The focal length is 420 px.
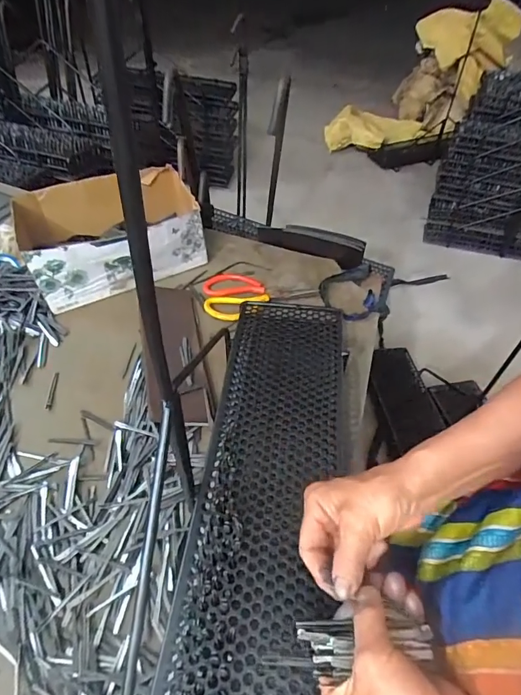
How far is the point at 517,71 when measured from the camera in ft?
4.487

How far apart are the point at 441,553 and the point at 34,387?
541 millimetres

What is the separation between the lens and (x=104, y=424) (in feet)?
1.826

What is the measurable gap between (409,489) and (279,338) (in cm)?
28.8

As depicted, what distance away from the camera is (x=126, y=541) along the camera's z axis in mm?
448

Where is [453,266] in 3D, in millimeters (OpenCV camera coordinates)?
(722, -305, 1595)

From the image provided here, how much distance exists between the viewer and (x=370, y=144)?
2079 millimetres

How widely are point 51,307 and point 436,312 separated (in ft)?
4.042

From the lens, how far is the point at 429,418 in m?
1.146

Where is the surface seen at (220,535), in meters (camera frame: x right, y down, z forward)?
(-0.037, 0.175, 0.396)

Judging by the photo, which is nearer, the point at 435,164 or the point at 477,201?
the point at 477,201

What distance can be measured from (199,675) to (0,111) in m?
1.674

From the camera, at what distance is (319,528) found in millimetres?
343

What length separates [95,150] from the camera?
1.344 metres

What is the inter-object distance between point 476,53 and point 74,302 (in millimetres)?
1817

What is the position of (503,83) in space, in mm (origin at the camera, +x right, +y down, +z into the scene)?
(775, -843, 1360)

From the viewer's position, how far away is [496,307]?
144.9 cm

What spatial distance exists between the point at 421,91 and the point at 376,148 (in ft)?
1.151

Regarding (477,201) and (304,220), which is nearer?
(477,201)

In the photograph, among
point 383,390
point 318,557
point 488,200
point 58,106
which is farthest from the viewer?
point 488,200

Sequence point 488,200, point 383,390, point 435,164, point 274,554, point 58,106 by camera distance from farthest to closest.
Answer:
1. point 435,164
2. point 488,200
3. point 58,106
4. point 383,390
5. point 274,554

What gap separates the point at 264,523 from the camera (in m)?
0.406

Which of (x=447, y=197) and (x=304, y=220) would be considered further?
(x=304, y=220)
